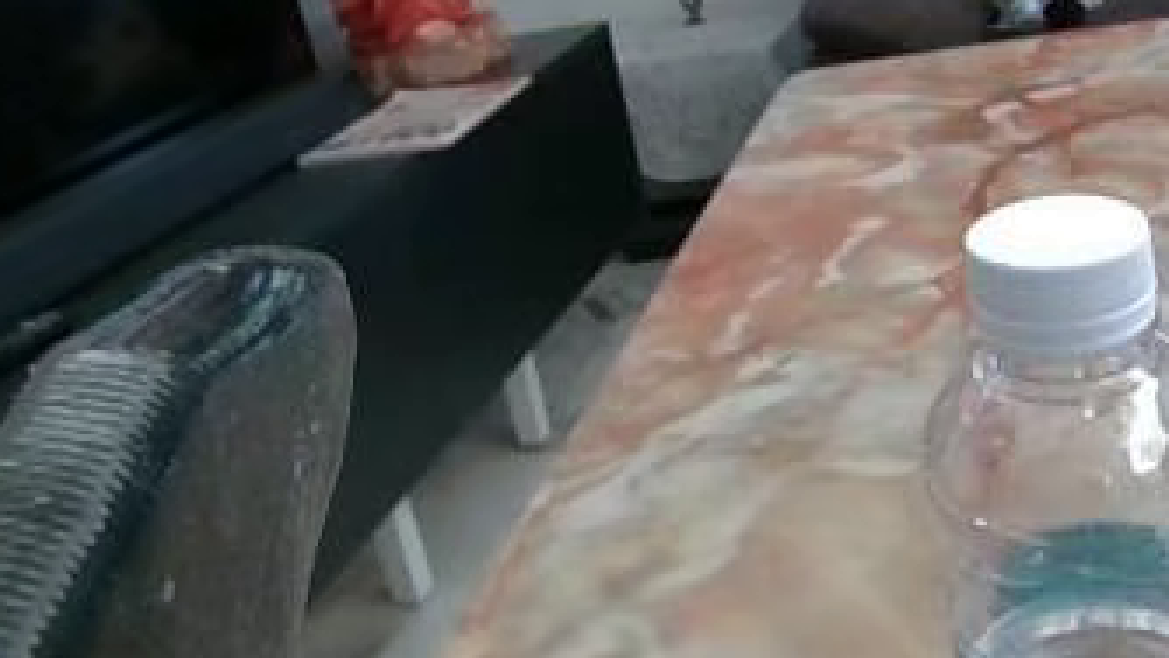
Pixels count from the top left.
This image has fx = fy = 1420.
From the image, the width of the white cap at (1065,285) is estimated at 2.7 centimetres.
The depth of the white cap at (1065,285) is 20.8 centimetres.
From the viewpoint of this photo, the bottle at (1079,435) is 21.3 centimetres away.
